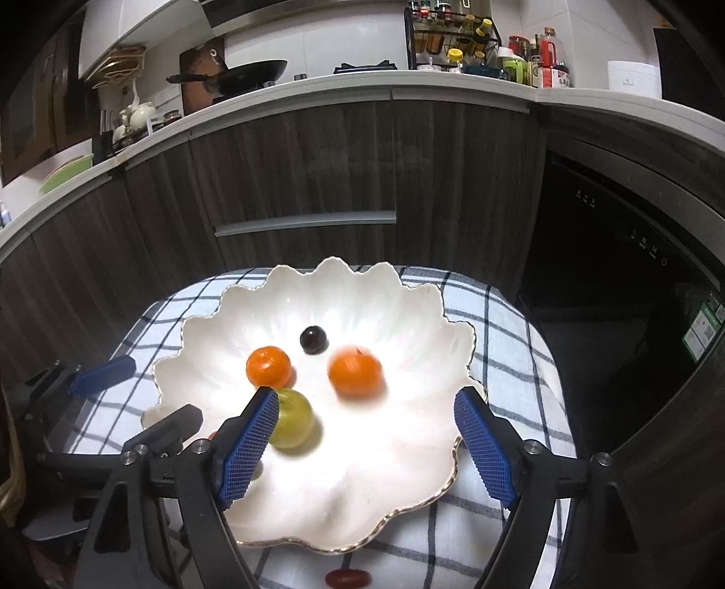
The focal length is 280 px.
The point at (413,386) lies at roughly 0.236 m from the camera.
The point at (218,463) and the point at (383,442) differ in depth, and the closer of them is the point at (218,463).
Along the camera's viewing axis, the point at (218,419) is 0.223 m out.
Comparing the point at (176,422) with the point at (141,264), the nearer to the camera is the point at (176,422).
